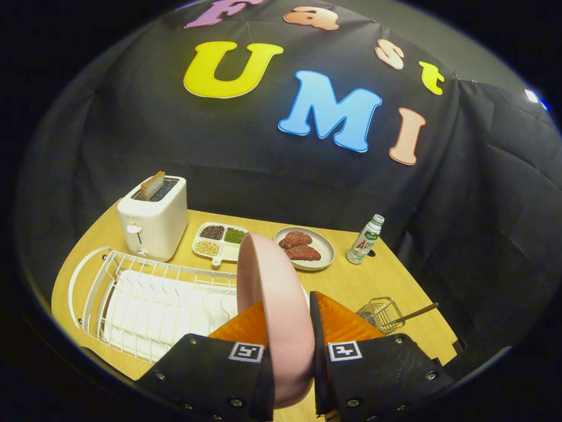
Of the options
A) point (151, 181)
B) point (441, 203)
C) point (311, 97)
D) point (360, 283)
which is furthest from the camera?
point (441, 203)

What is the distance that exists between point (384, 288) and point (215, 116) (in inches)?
34.30

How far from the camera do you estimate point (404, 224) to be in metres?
0.926

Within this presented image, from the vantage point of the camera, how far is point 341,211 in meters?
0.827

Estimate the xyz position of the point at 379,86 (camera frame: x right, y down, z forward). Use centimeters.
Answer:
(39.2, -61.1, 55.8)

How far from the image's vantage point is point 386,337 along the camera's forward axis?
0.057 m

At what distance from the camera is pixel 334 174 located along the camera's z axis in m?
0.739

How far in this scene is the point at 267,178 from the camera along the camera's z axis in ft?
2.344

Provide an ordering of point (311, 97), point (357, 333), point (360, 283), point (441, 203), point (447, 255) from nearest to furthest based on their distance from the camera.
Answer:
point (357, 333), point (360, 283), point (311, 97), point (447, 255), point (441, 203)

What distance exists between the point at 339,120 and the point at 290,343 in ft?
2.508

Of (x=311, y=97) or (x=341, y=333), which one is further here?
(x=311, y=97)

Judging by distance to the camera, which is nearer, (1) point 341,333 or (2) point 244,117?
(1) point 341,333

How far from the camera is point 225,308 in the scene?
1.131 ft

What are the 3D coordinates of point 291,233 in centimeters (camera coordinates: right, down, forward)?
(3.5, 9.0, 66.2)

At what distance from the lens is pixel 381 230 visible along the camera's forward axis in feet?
3.016

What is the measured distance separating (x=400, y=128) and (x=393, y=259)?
66.8 cm

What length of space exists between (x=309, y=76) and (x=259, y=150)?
38.8 cm

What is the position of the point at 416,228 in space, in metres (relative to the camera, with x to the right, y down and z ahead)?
(0.765, 0.110, 0.890)

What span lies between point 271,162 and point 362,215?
0.512 m

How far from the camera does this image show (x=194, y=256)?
47.3 centimetres

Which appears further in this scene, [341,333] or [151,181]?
[151,181]

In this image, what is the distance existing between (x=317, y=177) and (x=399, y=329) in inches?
26.33

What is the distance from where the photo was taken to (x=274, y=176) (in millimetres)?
715
